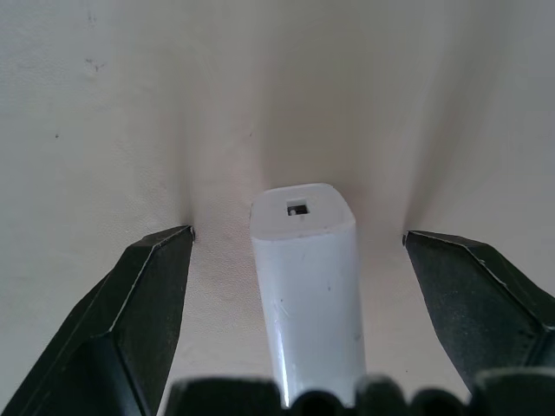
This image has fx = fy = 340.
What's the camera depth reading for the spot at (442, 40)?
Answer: 0.088 meters
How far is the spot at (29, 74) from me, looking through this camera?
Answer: 0.089 meters
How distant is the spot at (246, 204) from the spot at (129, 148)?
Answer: 0.037 meters
